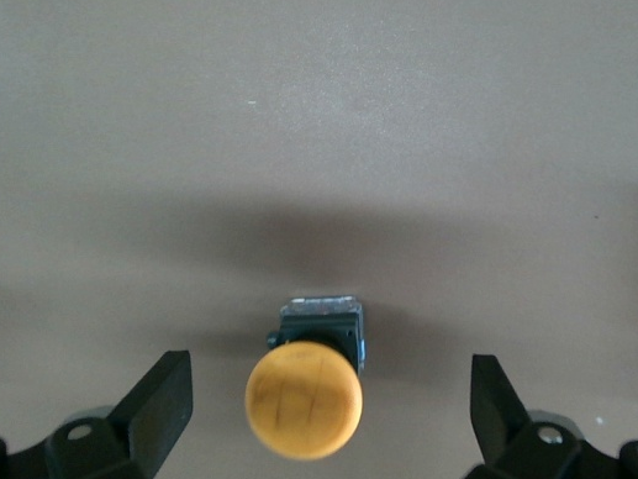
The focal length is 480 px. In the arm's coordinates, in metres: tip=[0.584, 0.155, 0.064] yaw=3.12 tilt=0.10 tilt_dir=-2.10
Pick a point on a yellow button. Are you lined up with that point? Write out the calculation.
Yellow button: at (305, 401)
Going straight down, the gripper lands at: (335, 367)
Offset right in the picture ~ -0.010 m
Offset up in the picture ~ -0.009 m
Picture right, in the arm's axes = (cos(yaw), sin(yaw)) = (cos(3.12), sin(3.12)) = (-1.000, 0.022)
Picture up, in the arm's axes = (-sin(yaw), cos(yaw)) = (-0.022, -1.000)
Move = offset right * picture right + offset up * picture up = -0.010 * (-1.000, 0.022) + (-0.009) * (-0.022, -1.000) = (0.010, 0.009) m
Goal = tip + move = (0.584, 0.155) + (0.010, 0.009) = (0.594, 0.164) m
Distance to move = sqrt(0.010**2 + 0.009**2) = 0.013 m
Lined up (within 0.02 m)? 0.013 < 0.02, so yes
